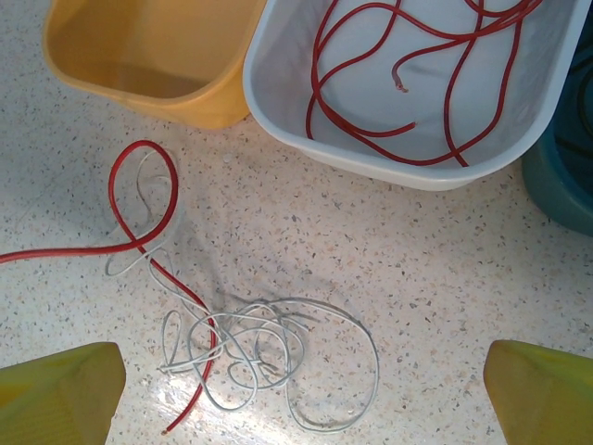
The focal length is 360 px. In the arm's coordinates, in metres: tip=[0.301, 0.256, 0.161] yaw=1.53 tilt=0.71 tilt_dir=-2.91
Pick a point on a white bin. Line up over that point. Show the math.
White bin: pixel (361, 92)
Going straight down, the gripper lands at: (353, 328)
Error right in the picture ≈ 0.013 m
Error up in the picture ≈ 0.162 m
Picture right, in the arm's axes = (cos(yaw), sin(yaw)) = (cos(1.53), sin(1.53)) = (0.041, 0.999)
Picture up, in the arm's axes = (-sin(yaw), cos(yaw)) = (-0.999, 0.041)
Move = error right × picture right + error up × picture up = 0.013 × (0.041, 0.999) + 0.162 × (-0.999, 0.041) = (-0.161, 0.020) m
Target = tip + move = (0.301, 0.256) + (-0.161, 0.020) = (0.140, 0.276) m
Length of the move = √((-0.161)² + 0.020²) = 0.162 m
Already lined up (within 0.02 m)? 0.162 ≥ 0.02, so no
